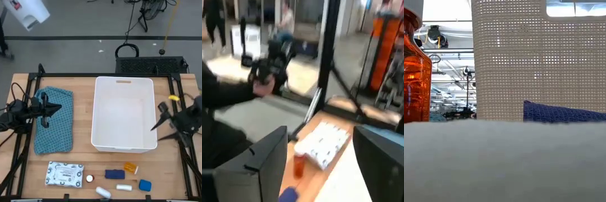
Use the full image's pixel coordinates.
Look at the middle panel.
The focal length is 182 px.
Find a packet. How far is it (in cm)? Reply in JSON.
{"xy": [324, 142], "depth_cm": 58.8}
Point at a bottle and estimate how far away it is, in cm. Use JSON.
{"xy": [298, 164], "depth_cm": 50.6}
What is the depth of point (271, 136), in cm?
8.8
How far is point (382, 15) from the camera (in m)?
2.14
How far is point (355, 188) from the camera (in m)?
0.49
